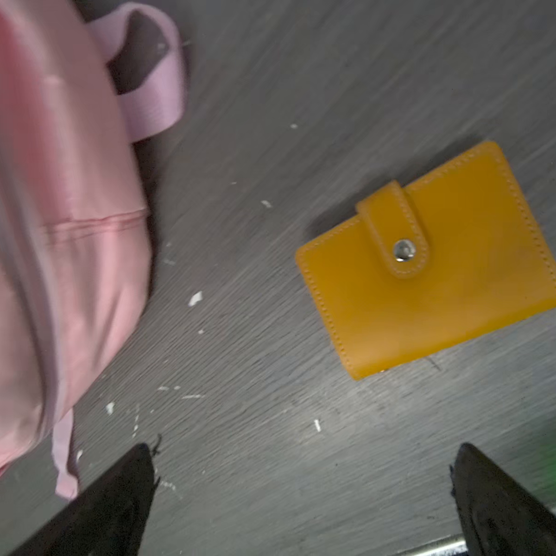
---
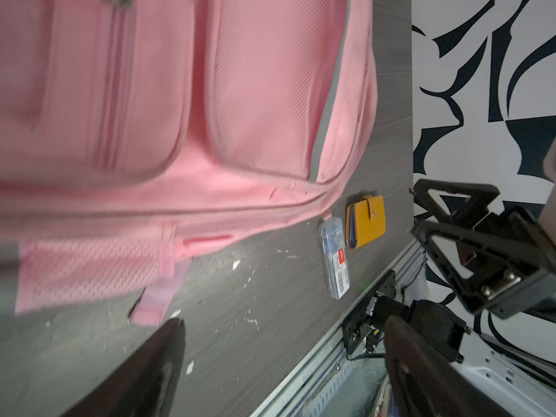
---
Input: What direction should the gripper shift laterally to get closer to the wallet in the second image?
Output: right
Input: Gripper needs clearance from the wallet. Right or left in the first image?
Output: left
